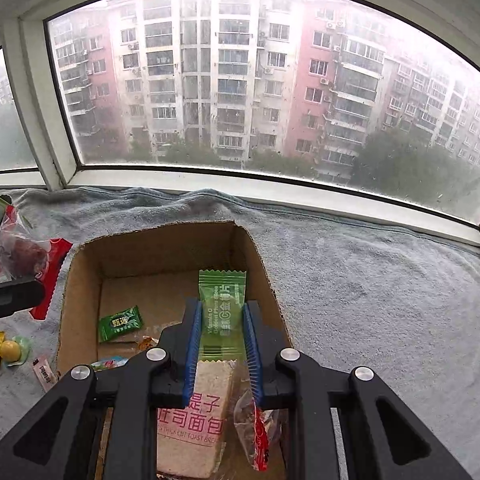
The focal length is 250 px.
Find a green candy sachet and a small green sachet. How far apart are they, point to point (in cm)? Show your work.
Green candy sachet: pixel (221, 308), depth ≈ 11.1 cm
Small green sachet: pixel (119, 323), depth ≈ 21.3 cm
Gap in the image plane ≈ 10.4 cm
Depth gap = 21.3 - 11.1 = 10.2 cm
Straight-line distance = sqrt(gap in the image plane^2 + depth gap^2) = sqrt(10.4^2 + 10.2^2) = 14.6 cm
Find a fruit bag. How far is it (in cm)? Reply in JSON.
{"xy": [17, 252], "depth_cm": 10.3}
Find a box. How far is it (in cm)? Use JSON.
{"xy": [81, 296], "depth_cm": 19.9}
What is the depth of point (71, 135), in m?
0.33
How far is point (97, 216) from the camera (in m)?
0.32
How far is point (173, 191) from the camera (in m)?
0.34
